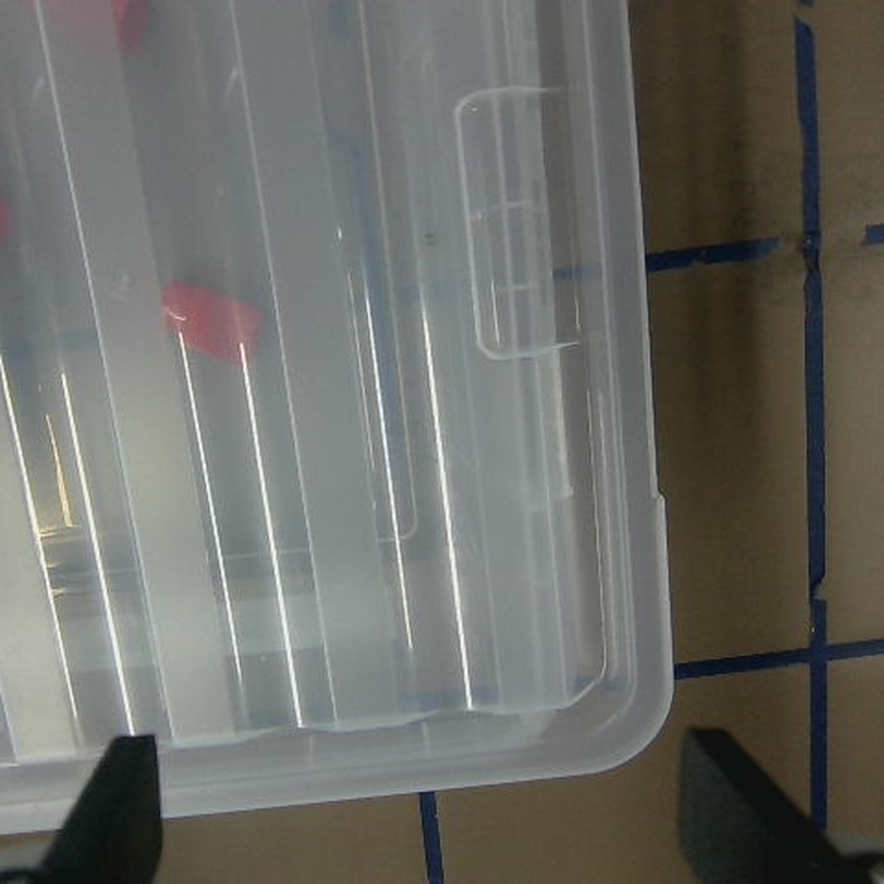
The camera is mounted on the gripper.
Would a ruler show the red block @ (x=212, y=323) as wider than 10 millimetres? yep
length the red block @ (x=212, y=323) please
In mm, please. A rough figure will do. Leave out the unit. 43
